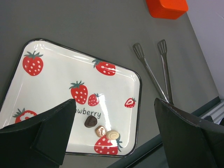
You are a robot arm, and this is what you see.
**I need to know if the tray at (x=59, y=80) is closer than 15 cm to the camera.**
no

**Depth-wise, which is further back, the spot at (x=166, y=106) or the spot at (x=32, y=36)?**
spot at (x=32, y=36)

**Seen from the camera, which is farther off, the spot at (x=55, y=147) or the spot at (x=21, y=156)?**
spot at (x=55, y=147)

